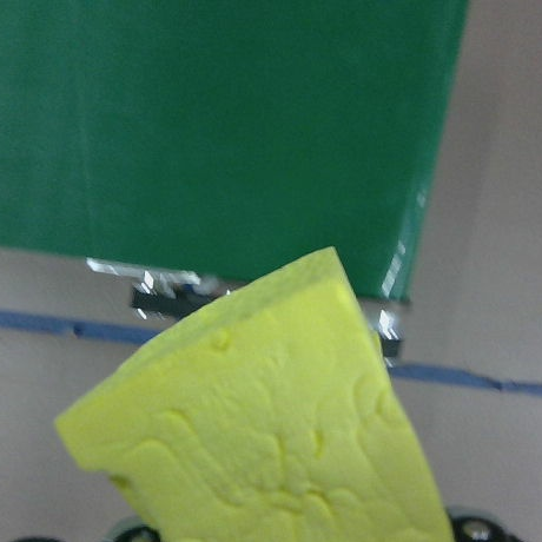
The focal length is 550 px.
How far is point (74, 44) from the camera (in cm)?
20.3
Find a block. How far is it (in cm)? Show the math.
Position in the image: (266, 460)
Endpoints: (147, 523), (398, 400)
Apparent span = √((398 − 147)² + (523 − 400)²) = 280 px
Real span ≈ 5.5 cm
Depth = focal length × real span / apparent span = 550 × 5.5 / 280 = 10.8 cm
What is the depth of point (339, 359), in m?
0.104
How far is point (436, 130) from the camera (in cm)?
20.7
